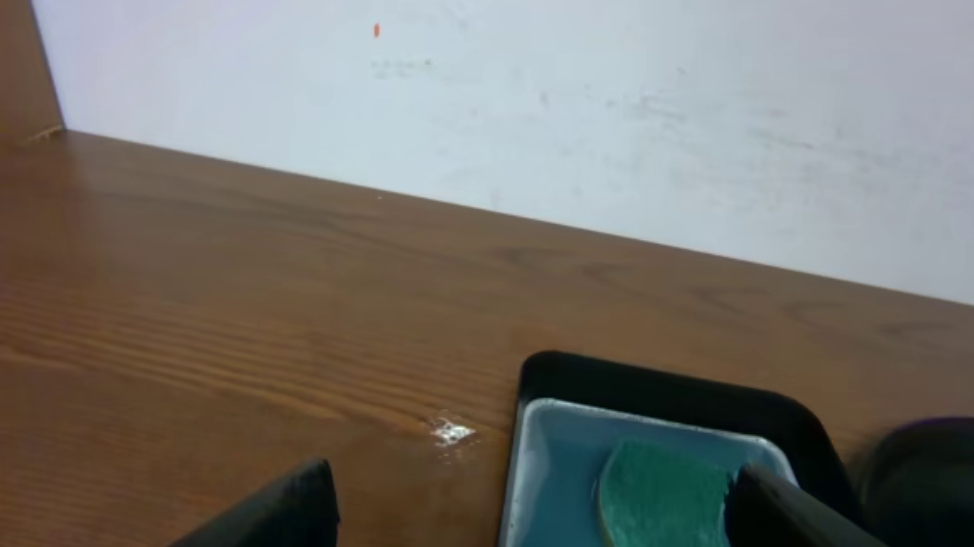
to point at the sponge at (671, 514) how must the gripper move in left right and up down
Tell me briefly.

Just 6.7cm to the right and 13.8cm down.

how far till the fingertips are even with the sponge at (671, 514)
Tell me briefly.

11.8cm ahead.

